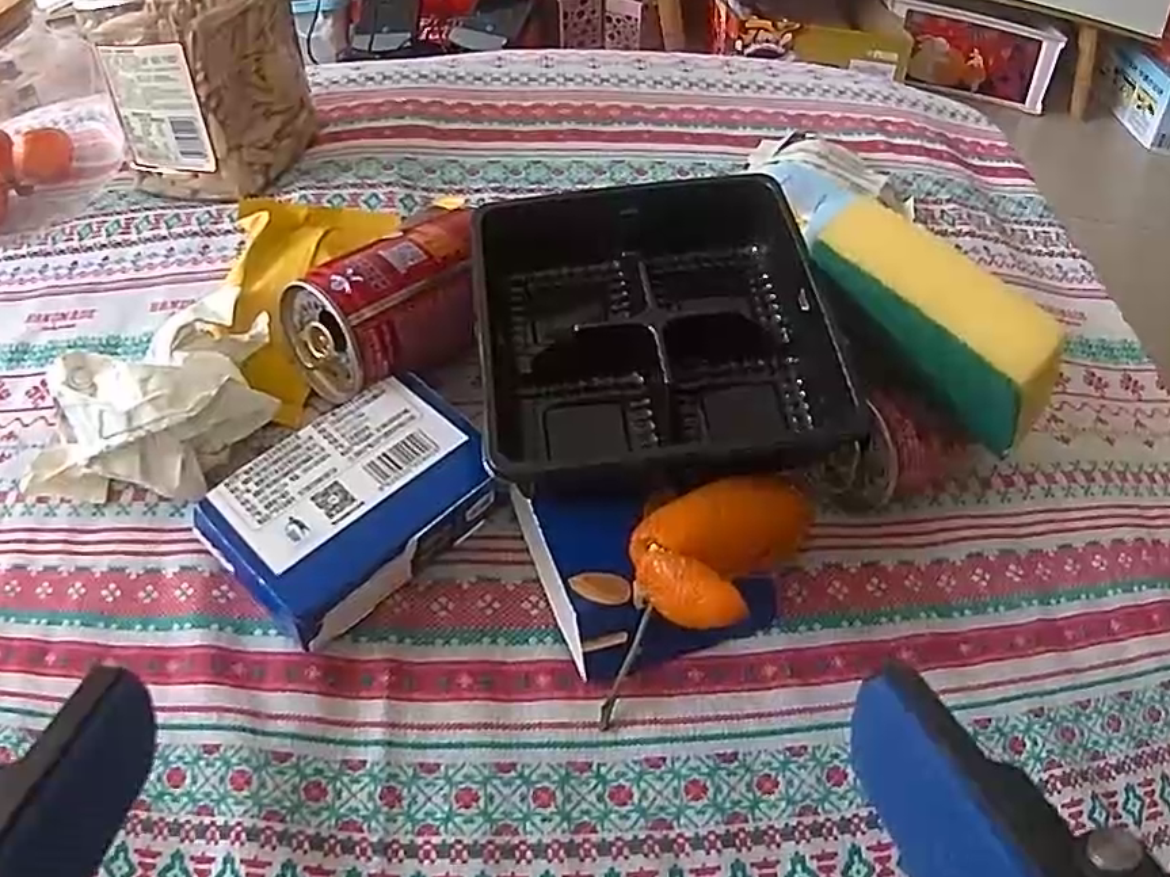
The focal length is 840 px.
1. Would a 0.1m slot accommodate the red can seen at <389, 307> widthwise?
yep
2. Please tell me how long the red can seen at <389, 307> is.
0.071m
3. Determine the physical width of the blue carton seen at <330, 521>.
0.061m
4. How far is the red can seen at <389, 307> from me, looking through this camera?
0.279m
5. Need the farther of the black plastic tray and the yellow-green sponge from the camera.
the black plastic tray
